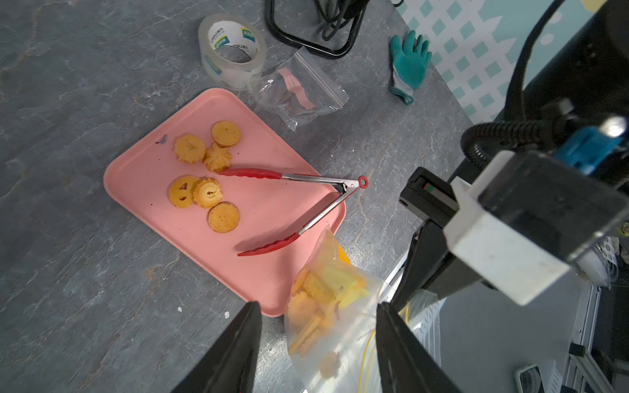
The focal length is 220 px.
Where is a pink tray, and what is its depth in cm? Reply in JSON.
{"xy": [278, 205], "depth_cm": 36.6}
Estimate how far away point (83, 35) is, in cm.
31.6
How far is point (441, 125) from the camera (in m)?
0.587
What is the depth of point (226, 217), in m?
0.324
